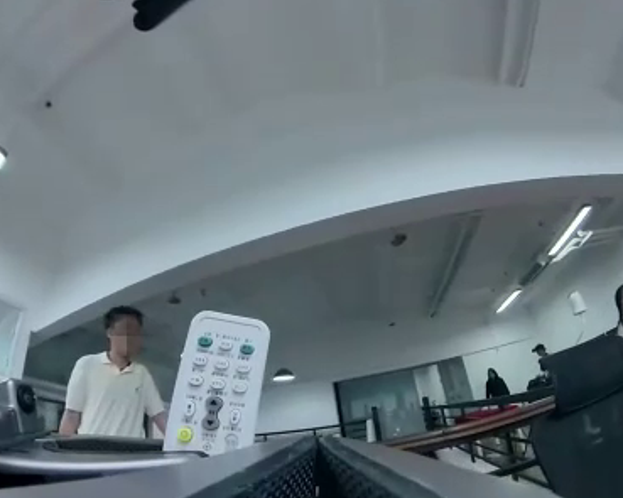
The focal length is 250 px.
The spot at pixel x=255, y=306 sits 4.58 m from the camera.
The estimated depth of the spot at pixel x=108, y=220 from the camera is 2.50 m.
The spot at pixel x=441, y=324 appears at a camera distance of 5.57 m.
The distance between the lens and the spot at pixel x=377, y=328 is 5.81 m.
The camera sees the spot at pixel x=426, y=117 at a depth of 1.95 m.
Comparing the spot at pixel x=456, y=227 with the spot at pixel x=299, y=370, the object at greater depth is the spot at pixel x=299, y=370.
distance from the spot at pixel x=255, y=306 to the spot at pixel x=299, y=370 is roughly 2.22 m
